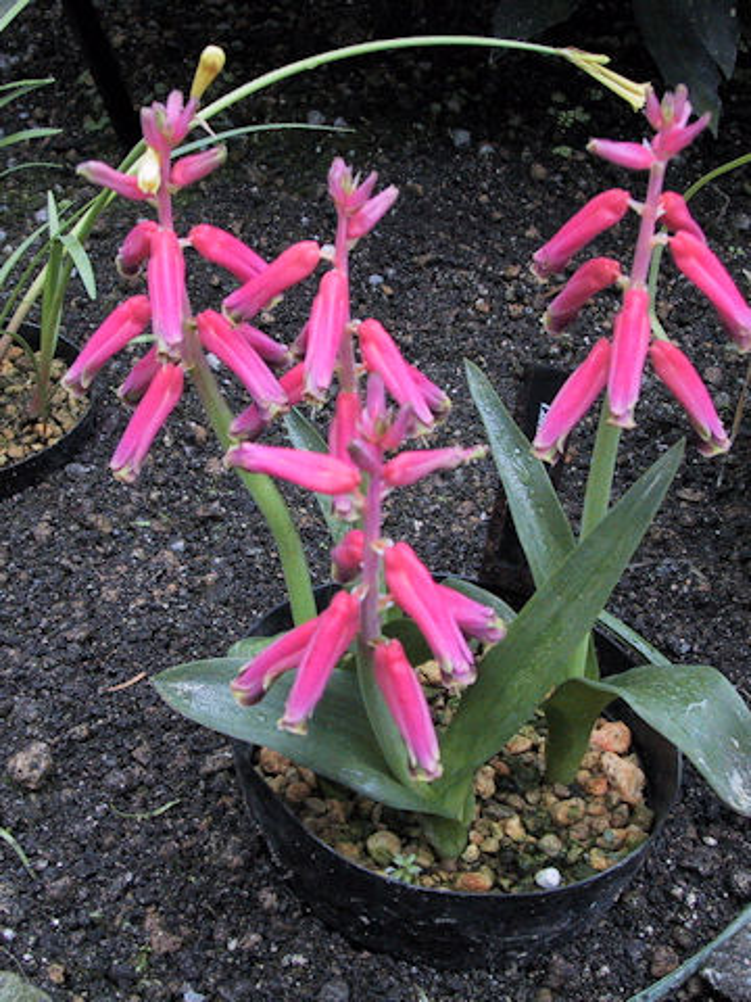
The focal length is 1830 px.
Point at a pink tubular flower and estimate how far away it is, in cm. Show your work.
Position in the image: (428, 612)
Endpoints: (391, 547), (468, 683)
Span in pixels = √((468 − 391)² + (683 − 547)²) = 156 px
True span ≈ 4.8 cm
Depth = focal length × true span ÷ span in pixels = 1830 × 4.8 ÷ 156 = 56.3 cm
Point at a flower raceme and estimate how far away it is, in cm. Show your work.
Position in the image: (633, 284)
Endpoints: (620, 426), (666, 97)
Span in pixels = √((666 − 620)² + (426 − 97)²) = 332 px
True span ≈ 10.7 cm
Depth = focal length × true span ÷ span in pixels = 1830 × 10.7 ÷ 332 = 59.0 cm
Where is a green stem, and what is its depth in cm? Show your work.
Position in the image: (261, 499)
Endpoints: (195, 353), (313, 614)
Span in pixels = √((313 − 195)² + (614 − 353)²) = 286 px
True span ≈ 10.2 cm
Depth = focal length × true span ÷ span in pixels = 1830 × 10.2 ÷ 286 = 65.3 cm
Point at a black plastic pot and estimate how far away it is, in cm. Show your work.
Position in the image: (451, 911)
Endpoints: (284, 877), (643, 856)
Span in pixels = √((643 − 284)² + (877 − 856)²) = 360 px
True span ≈ 13.2 cm
Depth = focal length × true span ÷ span in pixels = 1830 × 13.2 ÷ 360 = 67.1 cm
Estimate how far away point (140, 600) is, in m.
0.86
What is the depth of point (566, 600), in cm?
61.0
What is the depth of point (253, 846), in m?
0.74
